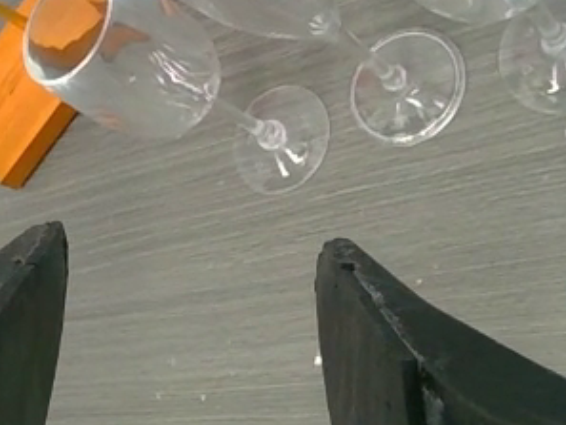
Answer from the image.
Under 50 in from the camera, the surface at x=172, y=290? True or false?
True.

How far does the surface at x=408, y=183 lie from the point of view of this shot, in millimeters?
451

